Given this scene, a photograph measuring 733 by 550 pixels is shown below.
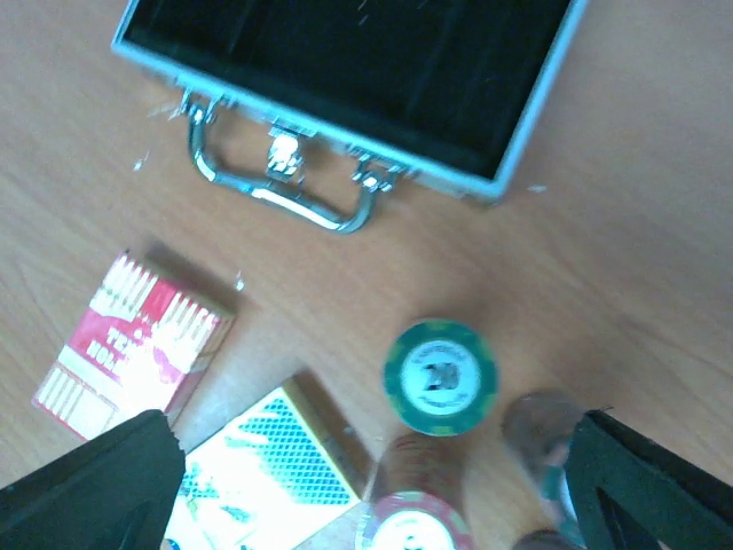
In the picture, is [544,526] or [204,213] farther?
[204,213]

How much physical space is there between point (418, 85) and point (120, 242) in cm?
18.1

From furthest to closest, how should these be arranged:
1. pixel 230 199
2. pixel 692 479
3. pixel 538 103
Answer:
pixel 230 199 → pixel 538 103 → pixel 692 479

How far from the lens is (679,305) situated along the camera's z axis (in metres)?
0.21

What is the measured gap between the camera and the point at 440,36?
0.21 meters

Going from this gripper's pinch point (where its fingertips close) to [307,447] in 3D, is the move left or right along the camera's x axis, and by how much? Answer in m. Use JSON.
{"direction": "left", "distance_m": 0.029}

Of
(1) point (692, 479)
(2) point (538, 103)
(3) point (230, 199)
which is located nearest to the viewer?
(1) point (692, 479)

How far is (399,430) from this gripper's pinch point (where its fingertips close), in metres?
0.14

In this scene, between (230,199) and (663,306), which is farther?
(230,199)

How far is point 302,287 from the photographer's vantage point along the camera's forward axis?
0.765ft

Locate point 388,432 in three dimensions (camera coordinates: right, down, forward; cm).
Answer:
(1.1, 7.9, 22.2)

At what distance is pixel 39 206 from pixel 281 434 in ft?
0.64

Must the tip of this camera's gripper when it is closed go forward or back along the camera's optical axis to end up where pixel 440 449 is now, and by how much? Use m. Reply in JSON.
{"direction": "forward", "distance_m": 0.113}

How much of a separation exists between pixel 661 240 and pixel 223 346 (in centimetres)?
22.4

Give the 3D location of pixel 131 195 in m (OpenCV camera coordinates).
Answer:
(-0.132, -0.044, 0.250)

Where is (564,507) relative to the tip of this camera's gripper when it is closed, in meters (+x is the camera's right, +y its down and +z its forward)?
(0.063, 0.042, 0.050)

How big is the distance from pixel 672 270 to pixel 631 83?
94 mm

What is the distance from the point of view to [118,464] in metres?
0.07

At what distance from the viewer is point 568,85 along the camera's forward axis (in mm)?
222

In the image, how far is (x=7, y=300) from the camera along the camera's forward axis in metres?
0.26

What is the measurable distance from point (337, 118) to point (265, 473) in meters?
0.17

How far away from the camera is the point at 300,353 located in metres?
0.23

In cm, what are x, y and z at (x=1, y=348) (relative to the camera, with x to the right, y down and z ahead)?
(-20.9, 4.3, 25.4)

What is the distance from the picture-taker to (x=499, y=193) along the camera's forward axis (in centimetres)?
19.1

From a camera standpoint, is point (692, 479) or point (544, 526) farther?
point (544, 526)

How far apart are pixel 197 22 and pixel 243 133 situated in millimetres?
59

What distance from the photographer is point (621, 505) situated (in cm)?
7.6
